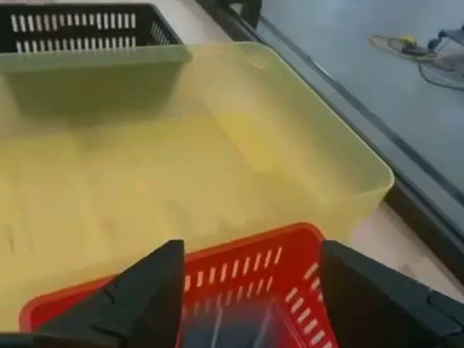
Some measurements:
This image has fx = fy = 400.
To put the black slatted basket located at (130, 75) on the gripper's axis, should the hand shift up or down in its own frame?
up

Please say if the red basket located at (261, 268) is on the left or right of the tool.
right

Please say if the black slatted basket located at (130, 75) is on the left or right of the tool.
left

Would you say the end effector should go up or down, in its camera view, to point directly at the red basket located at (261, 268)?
down

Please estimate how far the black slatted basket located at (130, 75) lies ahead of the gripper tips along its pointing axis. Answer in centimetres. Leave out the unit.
22.8

